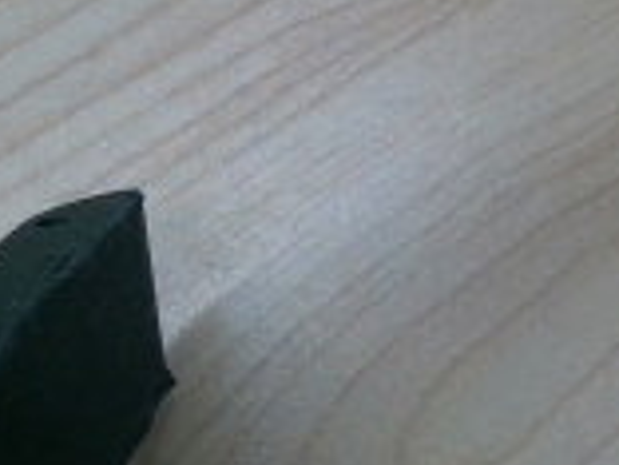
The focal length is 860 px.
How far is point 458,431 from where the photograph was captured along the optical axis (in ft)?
0.329

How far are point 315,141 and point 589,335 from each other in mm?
45

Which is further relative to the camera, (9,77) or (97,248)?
(9,77)

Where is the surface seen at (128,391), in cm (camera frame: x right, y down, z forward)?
(-1.8, 1.6, 9.0)

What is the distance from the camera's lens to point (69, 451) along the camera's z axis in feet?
0.256

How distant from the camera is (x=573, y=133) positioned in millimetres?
116

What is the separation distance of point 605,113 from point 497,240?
2.5 centimetres

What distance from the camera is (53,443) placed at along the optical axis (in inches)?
2.99

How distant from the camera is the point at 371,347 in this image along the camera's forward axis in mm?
106

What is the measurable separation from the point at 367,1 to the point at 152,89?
3.3 cm

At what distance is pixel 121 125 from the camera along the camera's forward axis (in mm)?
124

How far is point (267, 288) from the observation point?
0.111 m

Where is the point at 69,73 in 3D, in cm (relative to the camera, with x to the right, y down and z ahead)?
(-3.3, -2.2, 12.9)

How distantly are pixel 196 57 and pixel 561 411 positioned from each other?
71 mm

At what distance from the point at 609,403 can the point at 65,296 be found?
0.205 feet

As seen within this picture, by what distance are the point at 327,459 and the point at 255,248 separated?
2.9 cm

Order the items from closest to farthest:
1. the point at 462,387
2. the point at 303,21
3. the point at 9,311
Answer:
1. the point at 9,311
2. the point at 462,387
3. the point at 303,21

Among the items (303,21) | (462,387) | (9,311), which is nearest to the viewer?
(9,311)

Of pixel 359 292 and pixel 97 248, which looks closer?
pixel 97 248

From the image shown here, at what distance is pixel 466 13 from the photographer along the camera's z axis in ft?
0.414

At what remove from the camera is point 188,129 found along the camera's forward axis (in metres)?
0.123

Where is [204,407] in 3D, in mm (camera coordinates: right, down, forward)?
(-12, 21, 106)

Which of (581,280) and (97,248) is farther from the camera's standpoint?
(581,280)
